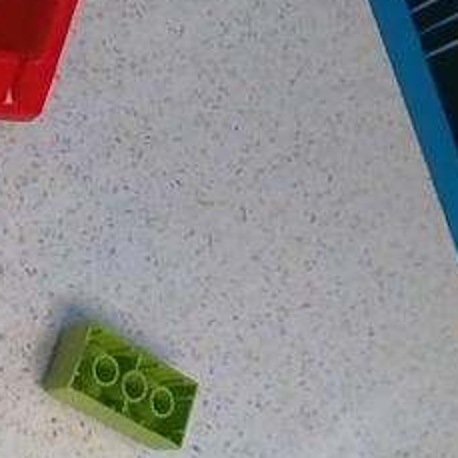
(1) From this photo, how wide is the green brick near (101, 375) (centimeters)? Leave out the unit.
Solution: 3.5
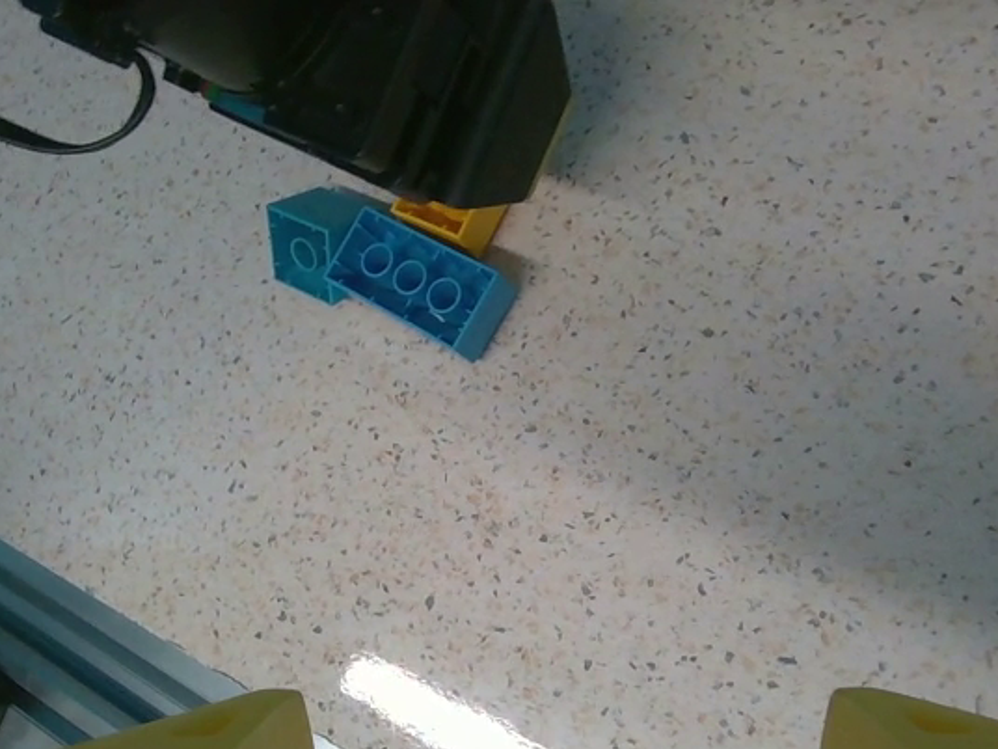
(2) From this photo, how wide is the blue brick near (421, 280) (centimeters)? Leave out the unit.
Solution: 3.0
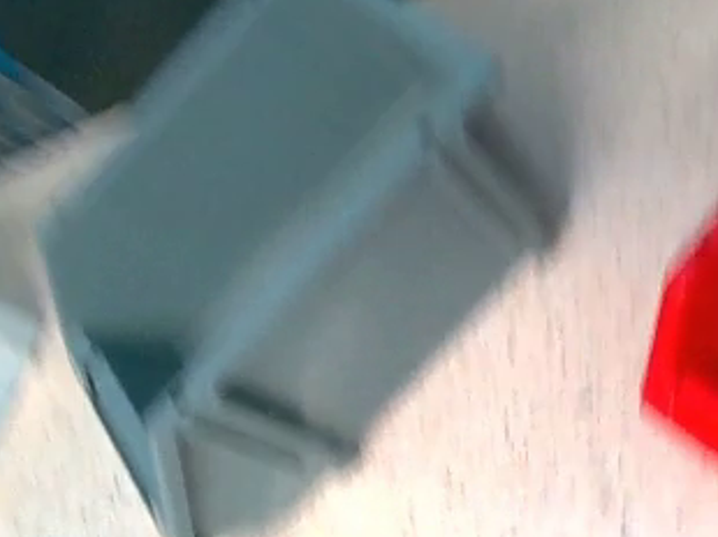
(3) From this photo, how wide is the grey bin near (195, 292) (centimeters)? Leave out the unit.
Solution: 17.3
